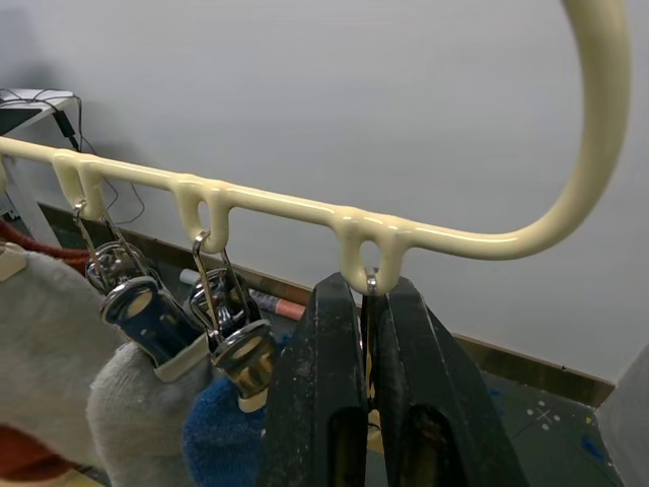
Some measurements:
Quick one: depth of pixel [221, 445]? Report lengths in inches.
About 4.1 inches.

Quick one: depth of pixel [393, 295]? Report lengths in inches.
About 3.2 inches.

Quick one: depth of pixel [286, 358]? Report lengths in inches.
About 2.8 inches.

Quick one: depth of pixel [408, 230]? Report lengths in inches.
About 3.0 inches.

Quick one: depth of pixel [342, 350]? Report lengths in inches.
About 2.7 inches.

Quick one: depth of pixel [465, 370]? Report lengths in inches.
About 2.6 inches.

